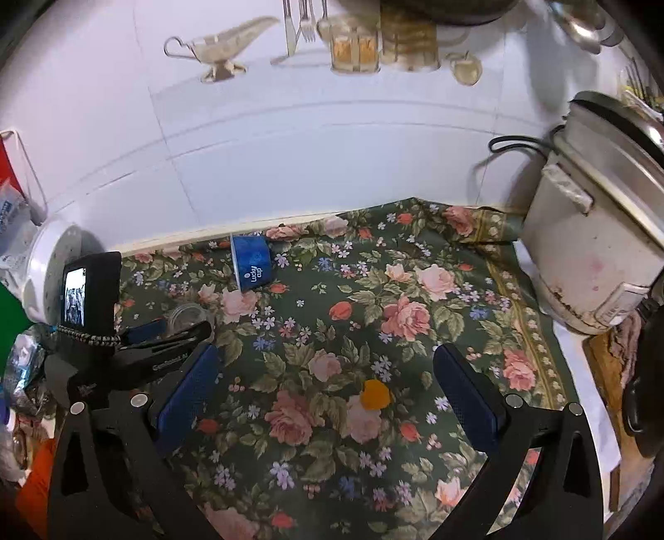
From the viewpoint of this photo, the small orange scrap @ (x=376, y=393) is 0.228 m away.
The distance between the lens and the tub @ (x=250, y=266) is 0.289 m.
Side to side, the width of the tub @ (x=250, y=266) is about 0.046 m.
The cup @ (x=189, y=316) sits 0.303 m from the camera.
